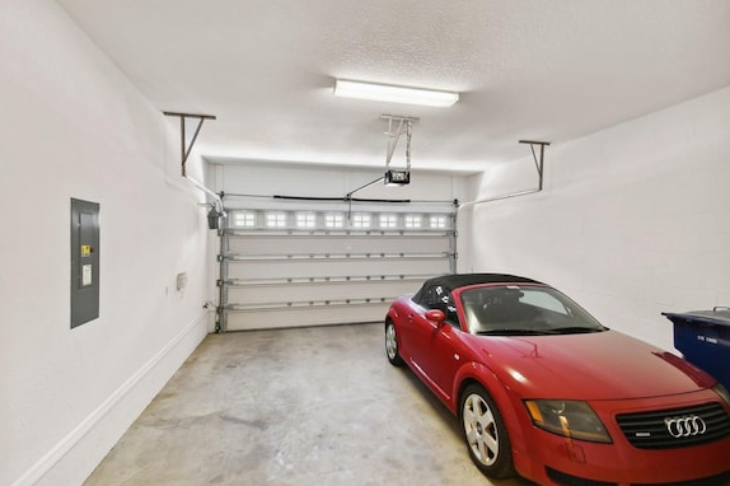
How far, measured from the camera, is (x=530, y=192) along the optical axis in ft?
17.6

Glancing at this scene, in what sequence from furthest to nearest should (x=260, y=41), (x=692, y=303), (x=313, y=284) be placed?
(x=313, y=284), (x=692, y=303), (x=260, y=41)

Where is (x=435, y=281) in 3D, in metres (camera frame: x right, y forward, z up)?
(0.77, 3.80, -0.42)

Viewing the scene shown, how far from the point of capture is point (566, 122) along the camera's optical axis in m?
3.91

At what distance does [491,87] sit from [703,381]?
2.56 meters

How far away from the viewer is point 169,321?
3994 millimetres

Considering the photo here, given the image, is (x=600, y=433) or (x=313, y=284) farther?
(x=313, y=284)

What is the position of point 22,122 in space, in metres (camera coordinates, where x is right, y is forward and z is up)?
(-1.73, 1.80, 0.61)

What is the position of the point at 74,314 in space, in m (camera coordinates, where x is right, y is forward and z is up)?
(-1.80, 2.21, -0.45)

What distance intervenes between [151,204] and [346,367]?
282 cm

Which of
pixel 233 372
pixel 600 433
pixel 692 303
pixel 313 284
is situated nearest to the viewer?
pixel 600 433

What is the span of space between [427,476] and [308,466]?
32.4 inches

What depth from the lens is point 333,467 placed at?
244cm

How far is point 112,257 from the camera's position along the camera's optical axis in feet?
8.78

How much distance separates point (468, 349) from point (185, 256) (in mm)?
3715

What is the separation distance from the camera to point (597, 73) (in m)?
2.76

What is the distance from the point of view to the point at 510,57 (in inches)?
99.6

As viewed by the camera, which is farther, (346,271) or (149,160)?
(346,271)

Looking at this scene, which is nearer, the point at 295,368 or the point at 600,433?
the point at 600,433

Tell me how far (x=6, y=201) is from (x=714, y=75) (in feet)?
15.7

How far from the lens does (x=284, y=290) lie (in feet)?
21.1

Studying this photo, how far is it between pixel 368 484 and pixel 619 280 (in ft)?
11.6

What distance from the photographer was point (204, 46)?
7.96 feet
